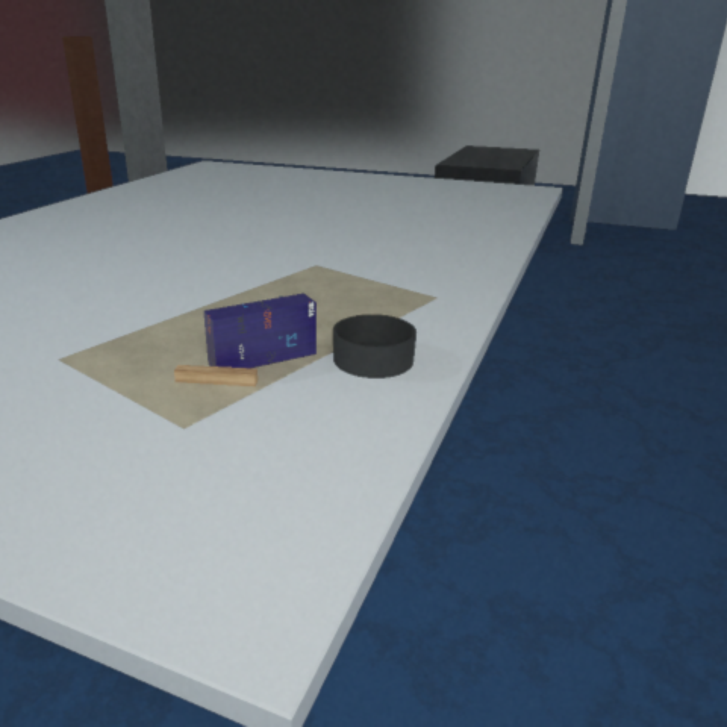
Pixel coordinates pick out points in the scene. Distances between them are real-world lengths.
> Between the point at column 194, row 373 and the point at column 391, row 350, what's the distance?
23.1 centimeters.
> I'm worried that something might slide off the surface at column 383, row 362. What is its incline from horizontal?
88°.
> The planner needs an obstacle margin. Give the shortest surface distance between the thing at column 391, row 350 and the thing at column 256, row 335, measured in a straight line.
2.1 centimeters.
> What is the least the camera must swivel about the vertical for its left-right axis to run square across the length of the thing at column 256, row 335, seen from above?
60°.
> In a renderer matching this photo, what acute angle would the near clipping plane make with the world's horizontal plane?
63°.
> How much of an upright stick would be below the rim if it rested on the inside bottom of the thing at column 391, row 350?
3.7 centimeters.
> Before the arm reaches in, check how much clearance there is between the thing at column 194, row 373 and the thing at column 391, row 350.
10.1 centimeters.
